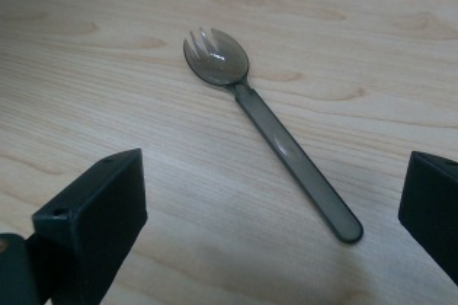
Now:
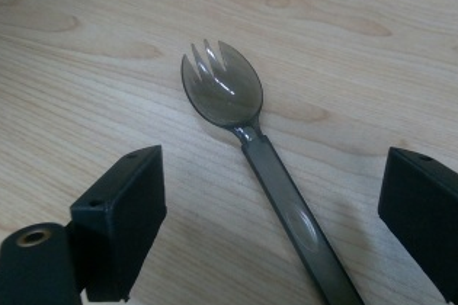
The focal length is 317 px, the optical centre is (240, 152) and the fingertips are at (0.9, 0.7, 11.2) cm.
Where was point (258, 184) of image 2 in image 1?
[251, 125]
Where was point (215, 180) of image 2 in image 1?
[216, 126]
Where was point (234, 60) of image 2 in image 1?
[223, 38]
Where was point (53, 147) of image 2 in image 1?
[83, 114]
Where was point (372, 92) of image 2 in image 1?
[334, 57]
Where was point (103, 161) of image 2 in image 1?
[126, 120]
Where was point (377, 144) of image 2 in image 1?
[340, 92]
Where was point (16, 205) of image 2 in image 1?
[58, 156]
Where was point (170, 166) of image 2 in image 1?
[180, 119]
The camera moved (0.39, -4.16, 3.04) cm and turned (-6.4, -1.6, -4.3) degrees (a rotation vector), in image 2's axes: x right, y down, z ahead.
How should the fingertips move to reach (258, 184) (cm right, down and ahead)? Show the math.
Match in image 1: (251, 125)
Lens distortion: small
Without the rotation = (251, 125) rotated by (6.4, 1.6, 4.3) degrees = (263, 90)
Parallax in y = 90 - 184 = -94 px
Pixels from centre = 90 - 152 = -62 px
Depth = (focal length * move down - pixels from centre * move ahead) / parallax = (317 * (-4.16) - (-62) * 3.04) / (-94) = (-1318.72 - (-188.48)) / (-94) = -1130.24 / (-94) = 12.0 cm
Right of the camera = (x - centre x) * depth / focal length = (258 - 240) * 12.0 / 317 = 0.7 cm
Down from the camera = (y - centre y) * depth / focal length = (184 - 152) * 12.0 / 317 = 1.2 cm
From the fingertips = (right, down, depth) - fingertips = (0.7, 1.2, 12.0) - (0.9, 0.7, 11.2) = (-0.2, 0.5, 0.8) cm
Between the fingers? maybe
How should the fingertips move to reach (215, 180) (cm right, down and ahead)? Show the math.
Match in image 1: (216, 126)
Lens distortion: small
Without the rotation = (216, 126) rotated by (6.4, 1.6, 4.3) degrees = (228, 89)
Parallax in y = 89 - 180 = -91 px
Pixels from centre = 89 - 152 = -63 px
Depth = (focal length * move down - pixels from centre * move ahead) / parallax = (317 * (-4.16) - (-63) * 3.04) / (-91) = (-1318.72 - (-191.52)) / (-91) = -1127.2 / (-91) = 12.4 cm
Right of the camera = (x - centre x) * depth / focal length = (215 - 240) * 12.4 / 317 = -1.0 cm
Down from the camera = (y - centre y) * depth / focal length = (180 - 152) * 12.4 / 317 = 1.1 cm
From the fingertips = (right, down, depth) - fingertips = (-1.0, 1.1, 12.4) - (0.9, 0.7, 11.2) = (-1.9, 0.4, 1.2) cm
Between the fingers? maybe
